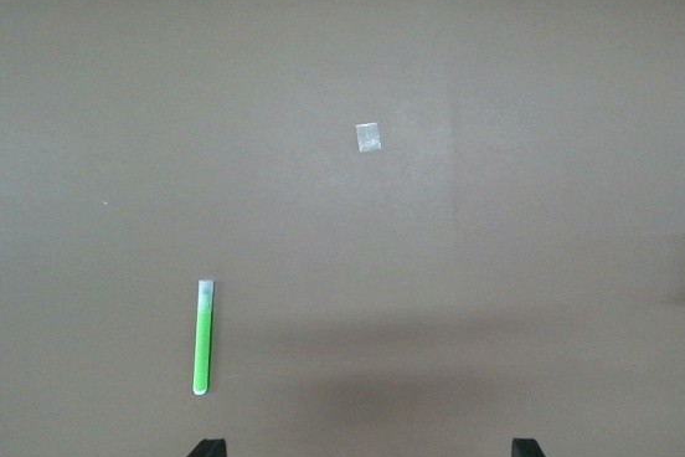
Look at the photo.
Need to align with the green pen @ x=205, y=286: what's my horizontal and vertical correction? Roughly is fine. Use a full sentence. Before approaching the green pen @ x=205, y=286, the arm must first move 211 mm to the left and 8 mm up.
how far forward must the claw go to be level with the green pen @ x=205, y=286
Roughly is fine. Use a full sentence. Along the tool axis, the green pen @ x=205, y=286 sits beyond the tool tip by 379 mm.
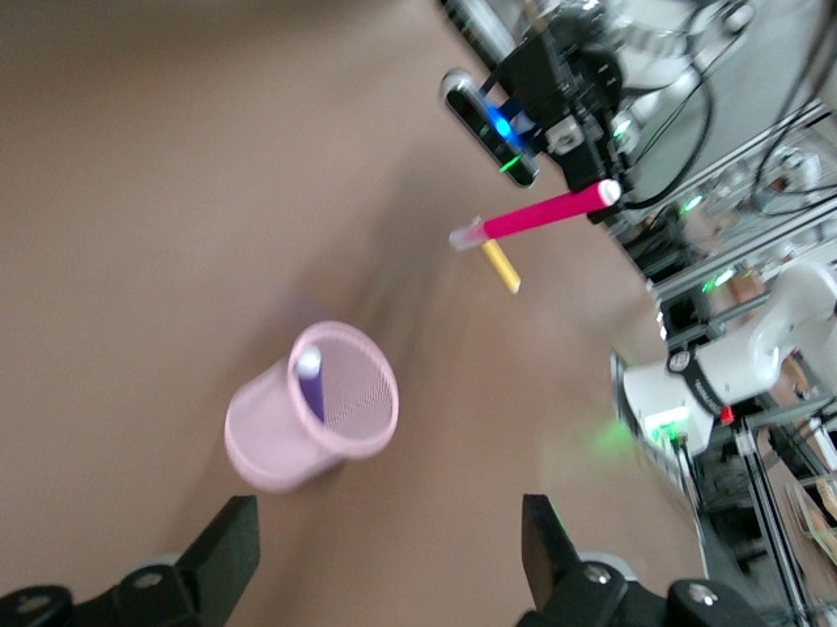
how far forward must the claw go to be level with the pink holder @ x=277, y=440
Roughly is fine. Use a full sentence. Along the tool axis, the pink holder @ x=277, y=440 sits beyond the tool tip by 164 mm.
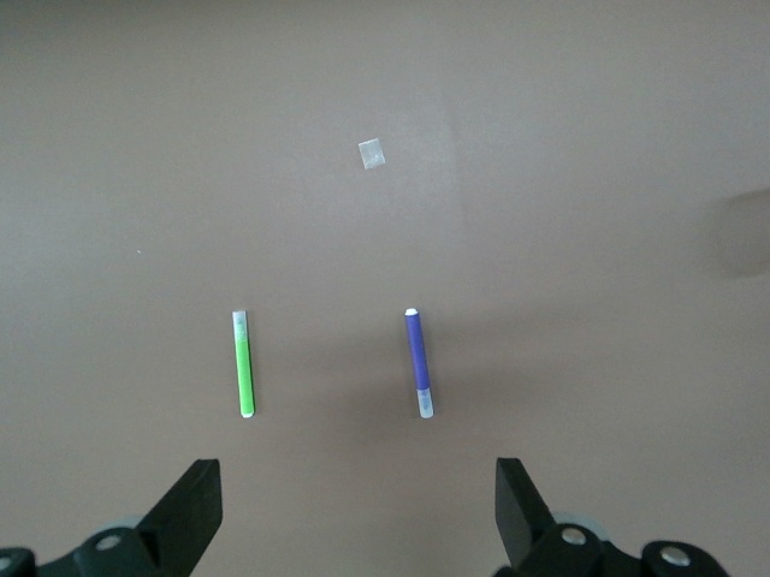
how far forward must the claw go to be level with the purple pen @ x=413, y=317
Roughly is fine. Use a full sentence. Along the tool axis, the purple pen @ x=413, y=317 sits beyond the tool tip by 382 mm.
